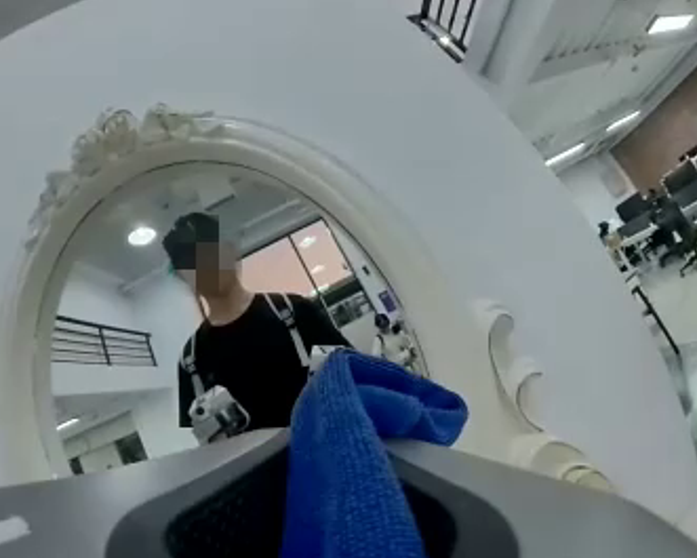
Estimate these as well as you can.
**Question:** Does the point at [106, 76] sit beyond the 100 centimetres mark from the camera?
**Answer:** nope

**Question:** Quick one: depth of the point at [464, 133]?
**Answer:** approximately 39.2 centimetres

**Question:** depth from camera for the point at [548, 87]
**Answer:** approximately 252.5 centimetres

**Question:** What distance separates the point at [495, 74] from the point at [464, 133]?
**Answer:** approximately 270.1 centimetres

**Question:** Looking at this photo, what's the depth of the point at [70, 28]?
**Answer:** approximately 49.0 centimetres

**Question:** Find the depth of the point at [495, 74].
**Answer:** approximately 232.0 centimetres

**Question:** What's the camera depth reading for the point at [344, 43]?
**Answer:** approximately 43.9 centimetres

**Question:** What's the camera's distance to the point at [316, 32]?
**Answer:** approximately 44.7 centimetres

